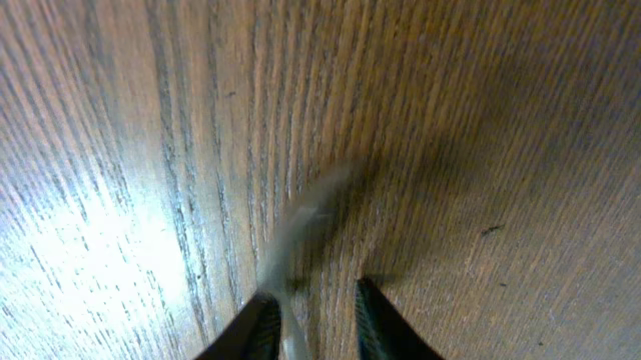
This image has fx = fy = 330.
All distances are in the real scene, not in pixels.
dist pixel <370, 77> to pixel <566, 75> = 4.3 centimeters
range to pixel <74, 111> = 6.6 centimeters
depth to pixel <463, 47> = 6.5 centimeters
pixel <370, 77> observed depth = 6.7 centimeters
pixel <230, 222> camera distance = 8.2 centimeters
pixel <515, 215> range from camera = 8.8 centimeters
